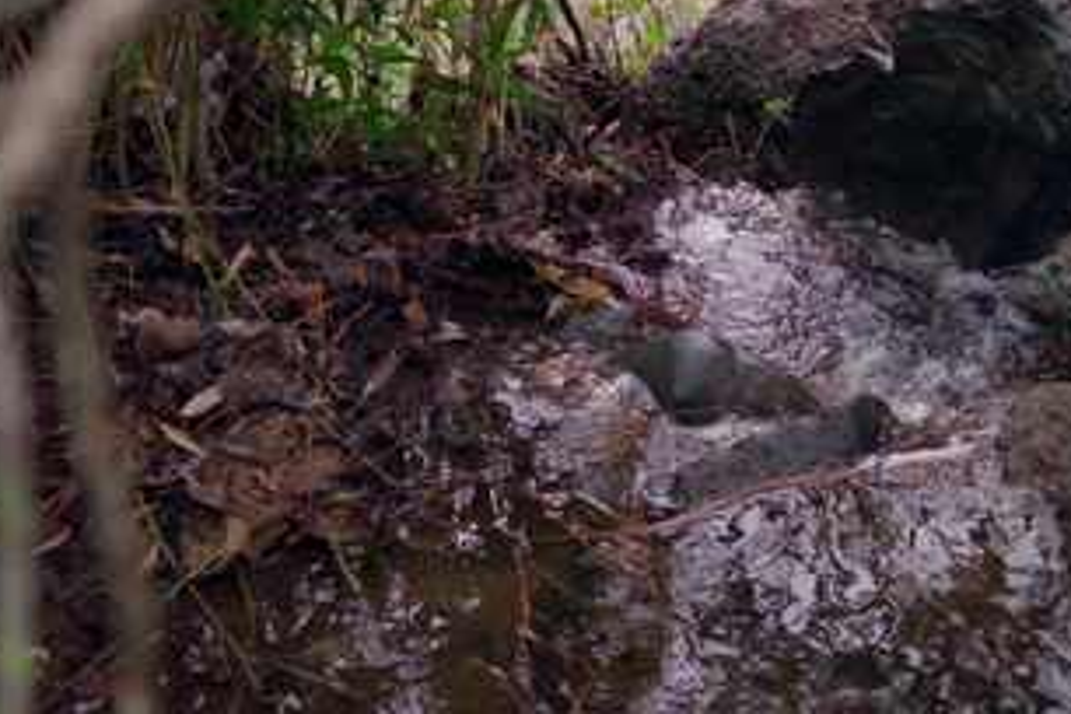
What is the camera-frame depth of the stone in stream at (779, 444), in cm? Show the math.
Opposite edges: (668, 494), (892, 416)
Actual span across the view ≈ 33.8 cm
Span in pixels = √((892 − 668)² + (494 − 416)²) = 237 px
Focal length ≈ 1560 px
Depth = focal length × actual span / span in pixels = 1560 × 33.8 / 237 = 222.5 cm
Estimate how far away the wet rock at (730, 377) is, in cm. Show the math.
Opposite edges: (630, 338), (786, 417)
Actual span across the view ≈ 27.3 cm
Span in pixels = √((786 − 630)² + (417 − 338)²) = 175 px
Depth = focal length × actual span / span in pixels = 1560 × 27.3 / 175 = 243.4 cm
